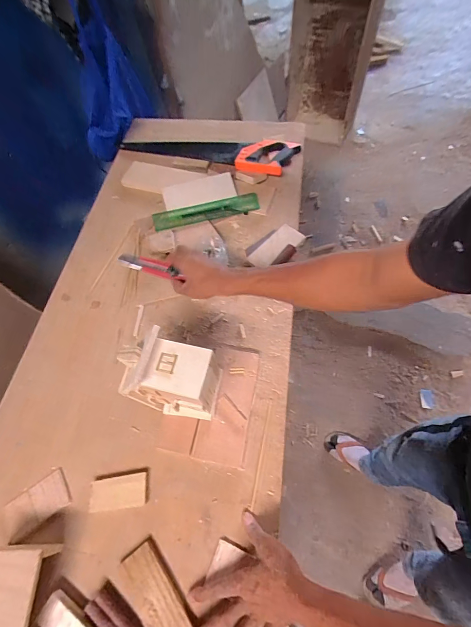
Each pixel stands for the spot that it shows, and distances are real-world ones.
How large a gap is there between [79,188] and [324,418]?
123.0cm

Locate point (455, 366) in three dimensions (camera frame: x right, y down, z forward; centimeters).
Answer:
(90.3, 21.7, 129.9)

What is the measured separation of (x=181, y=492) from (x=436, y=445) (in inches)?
18.33

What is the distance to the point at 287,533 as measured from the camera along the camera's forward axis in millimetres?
1104

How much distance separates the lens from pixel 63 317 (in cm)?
65.5

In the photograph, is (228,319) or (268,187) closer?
(228,319)

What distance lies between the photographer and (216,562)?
459mm

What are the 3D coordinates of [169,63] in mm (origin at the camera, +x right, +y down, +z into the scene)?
(-283, -1074, 1355)

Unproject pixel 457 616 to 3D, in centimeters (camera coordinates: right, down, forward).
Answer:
(37.3, 50.9, 53.1)

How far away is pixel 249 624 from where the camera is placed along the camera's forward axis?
0.414 metres

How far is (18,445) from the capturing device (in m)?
0.552

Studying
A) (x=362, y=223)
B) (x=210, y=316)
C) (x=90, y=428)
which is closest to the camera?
(x=90, y=428)

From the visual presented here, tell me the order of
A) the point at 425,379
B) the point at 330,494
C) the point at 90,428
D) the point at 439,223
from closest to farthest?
1. the point at 439,223
2. the point at 90,428
3. the point at 330,494
4. the point at 425,379

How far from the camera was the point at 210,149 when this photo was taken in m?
0.849

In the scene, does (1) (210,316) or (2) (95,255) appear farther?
(2) (95,255)

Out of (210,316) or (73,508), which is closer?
(73,508)

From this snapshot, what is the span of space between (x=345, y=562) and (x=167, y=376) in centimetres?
108.2

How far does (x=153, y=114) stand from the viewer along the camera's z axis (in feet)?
3.243

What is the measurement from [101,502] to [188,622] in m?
0.202

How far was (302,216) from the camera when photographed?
5.579ft

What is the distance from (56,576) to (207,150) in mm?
922

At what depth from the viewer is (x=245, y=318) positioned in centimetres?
64.3

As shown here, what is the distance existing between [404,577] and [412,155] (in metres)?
2.043
